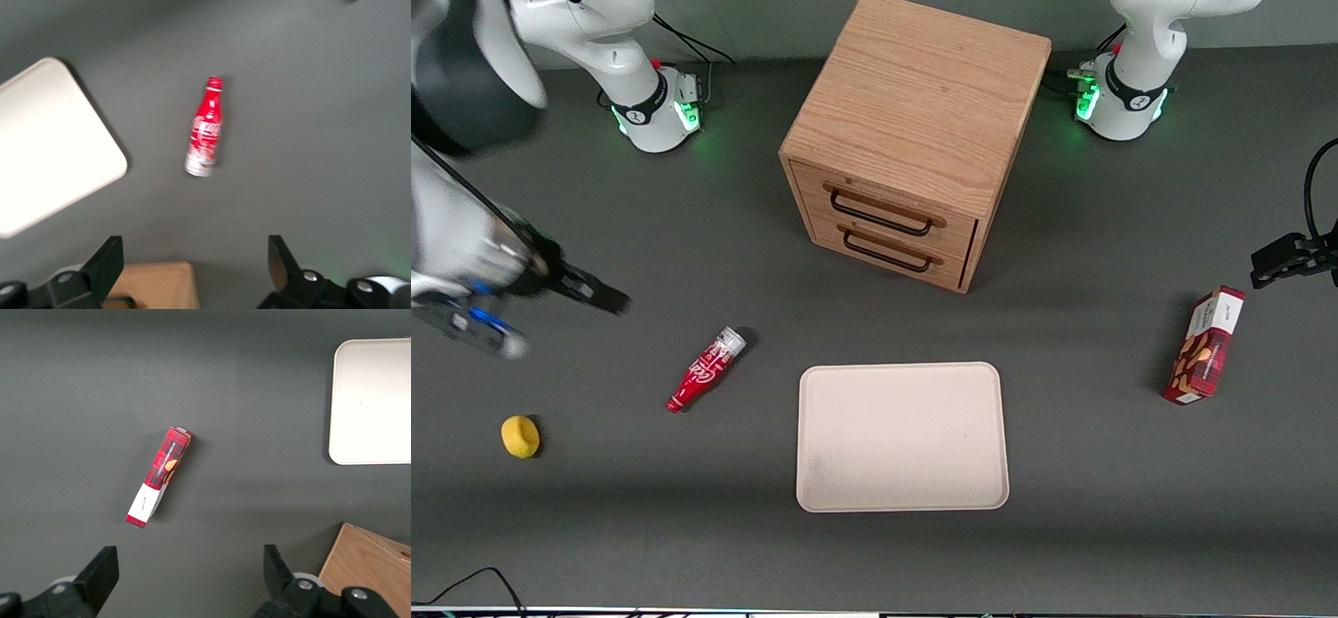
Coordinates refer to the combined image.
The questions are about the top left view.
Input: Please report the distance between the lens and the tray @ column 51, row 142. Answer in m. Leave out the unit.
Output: 0.514
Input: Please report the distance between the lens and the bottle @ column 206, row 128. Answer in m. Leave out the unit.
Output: 0.463
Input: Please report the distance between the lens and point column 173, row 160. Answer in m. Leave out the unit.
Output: 0.528
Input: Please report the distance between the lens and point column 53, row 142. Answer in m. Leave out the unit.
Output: 0.514
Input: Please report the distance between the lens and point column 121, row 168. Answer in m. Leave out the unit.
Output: 0.529
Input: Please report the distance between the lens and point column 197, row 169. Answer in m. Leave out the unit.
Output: 0.489
